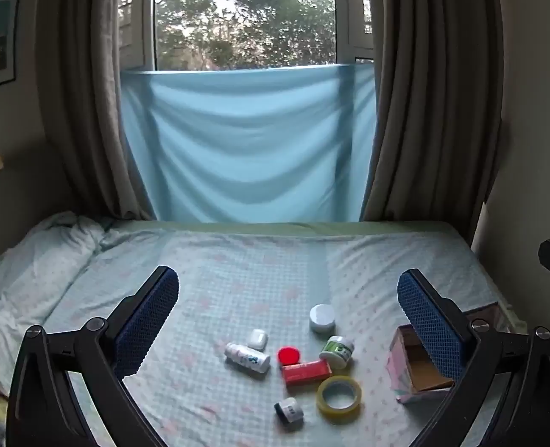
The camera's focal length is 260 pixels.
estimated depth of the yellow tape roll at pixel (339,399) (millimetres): 480
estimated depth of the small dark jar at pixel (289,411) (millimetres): 433
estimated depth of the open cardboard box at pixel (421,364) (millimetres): 501
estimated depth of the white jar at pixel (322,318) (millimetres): 640
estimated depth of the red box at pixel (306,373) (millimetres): 515
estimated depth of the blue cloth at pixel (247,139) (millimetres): 1120
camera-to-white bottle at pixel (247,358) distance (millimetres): 553
